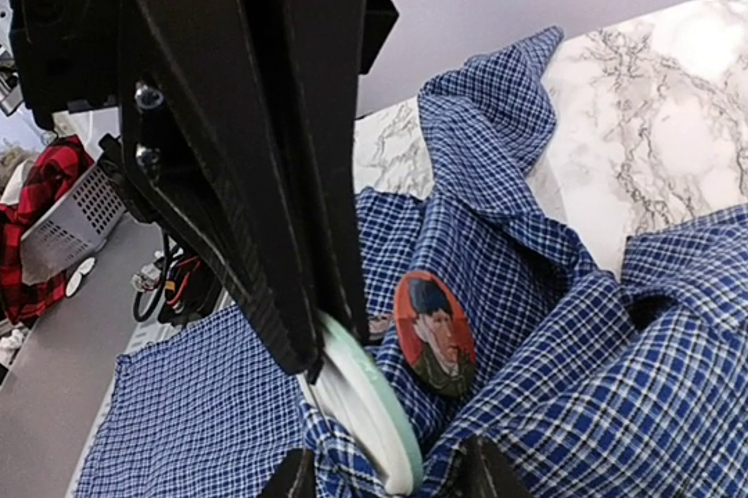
<question>Depth from the camera, the garment near (664, 394) as reference: is the orange-rimmed badge near (437, 340) farther or closer?</question>
<answer>farther</answer>
<question>Could you check if the garment near (664, 394) is to the left or right of the orange-rimmed badge near (437, 340) in this image?</question>
<answer>right</answer>
